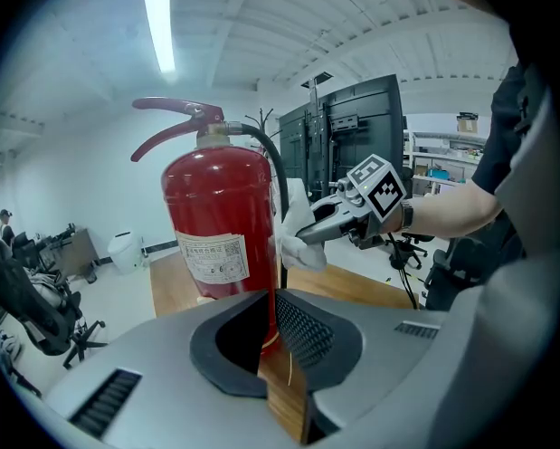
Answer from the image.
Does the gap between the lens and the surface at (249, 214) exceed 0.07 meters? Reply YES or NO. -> YES.
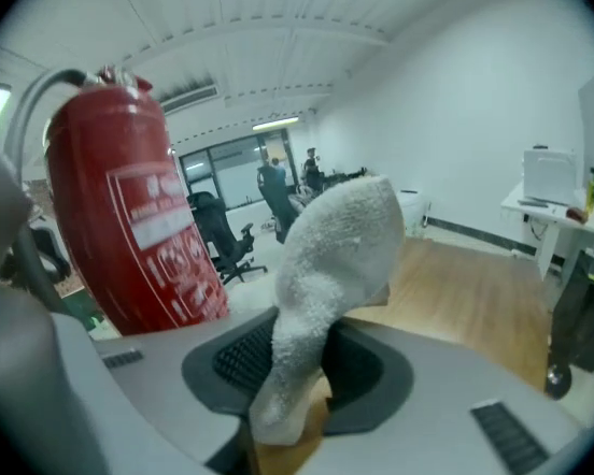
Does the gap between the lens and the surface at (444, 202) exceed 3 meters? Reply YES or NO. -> NO.
